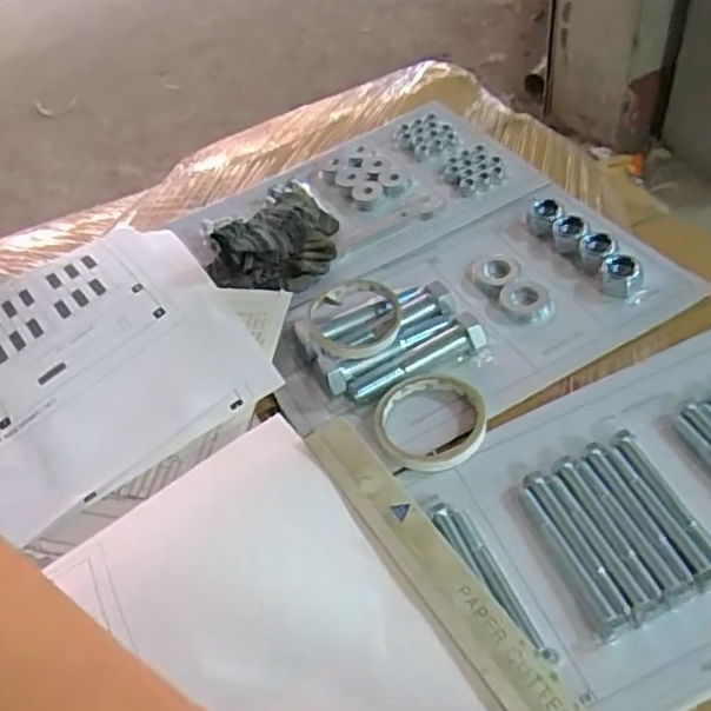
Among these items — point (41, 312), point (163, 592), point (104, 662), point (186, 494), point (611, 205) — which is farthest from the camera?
point (611, 205)

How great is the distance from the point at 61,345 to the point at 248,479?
0.873 feet

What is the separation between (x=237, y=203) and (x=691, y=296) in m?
0.505

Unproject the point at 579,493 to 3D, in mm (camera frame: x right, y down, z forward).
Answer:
(160, 98, 481)

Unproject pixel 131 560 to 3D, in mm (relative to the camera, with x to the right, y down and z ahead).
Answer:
(-153, 140, 462)

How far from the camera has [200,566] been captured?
456 millimetres

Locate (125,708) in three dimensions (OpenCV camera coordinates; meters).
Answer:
(-0.098, 0.151, 0.289)

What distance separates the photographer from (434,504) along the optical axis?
50.3cm

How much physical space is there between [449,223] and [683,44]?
4.440 feet

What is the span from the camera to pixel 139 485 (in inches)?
21.43

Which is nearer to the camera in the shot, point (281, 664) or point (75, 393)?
point (281, 664)

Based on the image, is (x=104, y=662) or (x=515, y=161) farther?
(x=515, y=161)

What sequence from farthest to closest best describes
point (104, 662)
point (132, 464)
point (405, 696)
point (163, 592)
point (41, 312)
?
1. point (41, 312)
2. point (132, 464)
3. point (163, 592)
4. point (405, 696)
5. point (104, 662)

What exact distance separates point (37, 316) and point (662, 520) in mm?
591

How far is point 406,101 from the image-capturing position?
0.921 metres

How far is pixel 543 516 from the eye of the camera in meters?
0.478

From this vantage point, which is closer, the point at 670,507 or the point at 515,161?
the point at 670,507

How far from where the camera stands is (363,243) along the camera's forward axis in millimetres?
716

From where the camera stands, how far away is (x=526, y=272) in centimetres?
63.8

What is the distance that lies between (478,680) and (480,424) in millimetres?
212

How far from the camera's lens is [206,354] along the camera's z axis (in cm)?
61.1

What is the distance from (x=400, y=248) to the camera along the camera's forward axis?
0.709 m

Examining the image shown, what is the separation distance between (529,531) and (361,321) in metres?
0.239
